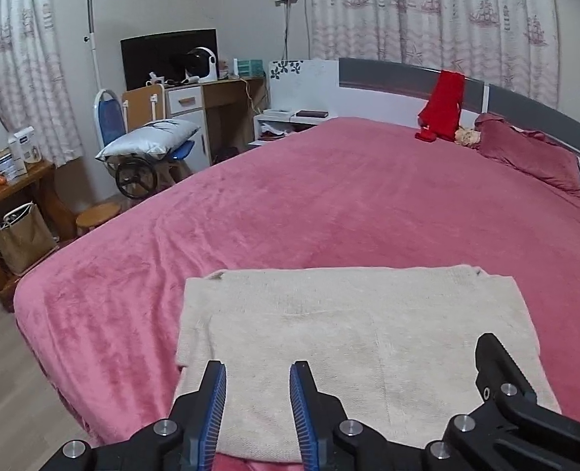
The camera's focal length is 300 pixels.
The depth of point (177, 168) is 129 cm.
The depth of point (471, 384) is 26 cm.
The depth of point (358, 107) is 172 cm.
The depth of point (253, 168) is 83 cm.
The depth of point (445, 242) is 52 cm.
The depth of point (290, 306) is 36 cm.
